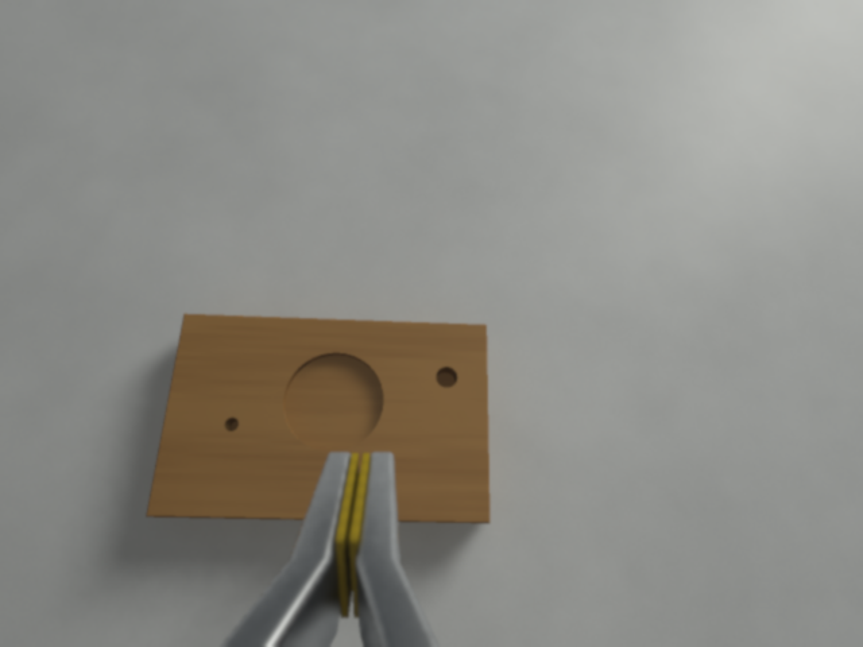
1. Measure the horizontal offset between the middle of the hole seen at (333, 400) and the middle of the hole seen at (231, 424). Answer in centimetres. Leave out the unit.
3
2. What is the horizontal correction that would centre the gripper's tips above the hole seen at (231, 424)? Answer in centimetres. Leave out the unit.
5
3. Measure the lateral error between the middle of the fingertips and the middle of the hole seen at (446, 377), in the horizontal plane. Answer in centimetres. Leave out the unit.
4
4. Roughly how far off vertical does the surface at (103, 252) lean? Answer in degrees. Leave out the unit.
90
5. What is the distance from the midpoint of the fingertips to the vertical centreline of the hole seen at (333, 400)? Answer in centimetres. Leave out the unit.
3
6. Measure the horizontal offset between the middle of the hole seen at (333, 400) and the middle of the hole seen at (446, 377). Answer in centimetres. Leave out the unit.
4
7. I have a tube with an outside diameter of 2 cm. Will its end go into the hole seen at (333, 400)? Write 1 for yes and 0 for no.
1
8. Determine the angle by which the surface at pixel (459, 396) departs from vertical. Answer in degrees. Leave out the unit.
90
